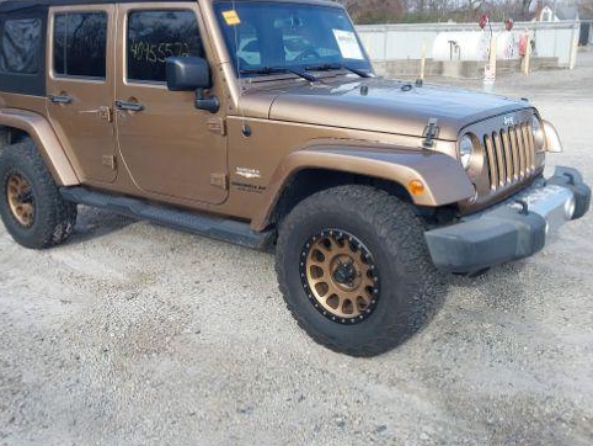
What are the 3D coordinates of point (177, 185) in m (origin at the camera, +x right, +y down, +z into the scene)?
(-0.79, -0.25, 4.17)

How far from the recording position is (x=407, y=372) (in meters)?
3.37

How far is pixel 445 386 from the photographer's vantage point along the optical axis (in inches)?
127

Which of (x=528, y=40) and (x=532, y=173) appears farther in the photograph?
(x=528, y=40)

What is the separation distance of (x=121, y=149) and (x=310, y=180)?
1.55m

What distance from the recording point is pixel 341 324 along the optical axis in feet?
11.2

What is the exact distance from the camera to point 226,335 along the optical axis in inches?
149

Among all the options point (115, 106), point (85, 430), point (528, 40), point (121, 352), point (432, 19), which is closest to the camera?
point (85, 430)

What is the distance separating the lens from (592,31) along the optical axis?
44.3m

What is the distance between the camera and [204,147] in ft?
12.8

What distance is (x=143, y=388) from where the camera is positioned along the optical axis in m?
3.26

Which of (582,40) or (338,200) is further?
(582,40)

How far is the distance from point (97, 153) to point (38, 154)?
2.20 ft

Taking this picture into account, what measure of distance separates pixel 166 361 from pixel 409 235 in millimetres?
1513

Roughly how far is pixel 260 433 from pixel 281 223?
4.14ft

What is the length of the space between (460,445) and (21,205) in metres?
4.04

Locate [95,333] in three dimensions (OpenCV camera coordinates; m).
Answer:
(-1.22, 0.67, 3.83)

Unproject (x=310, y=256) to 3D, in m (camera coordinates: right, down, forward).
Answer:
(0.08, 0.19, 3.49)

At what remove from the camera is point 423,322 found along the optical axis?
10.7 ft

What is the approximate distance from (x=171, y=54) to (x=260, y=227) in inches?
50.3

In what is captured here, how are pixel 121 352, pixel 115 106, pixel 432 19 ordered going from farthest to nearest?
pixel 432 19
pixel 115 106
pixel 121 352

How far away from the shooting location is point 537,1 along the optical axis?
6033 centimetres

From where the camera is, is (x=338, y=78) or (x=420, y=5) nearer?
(x=338, y=78)
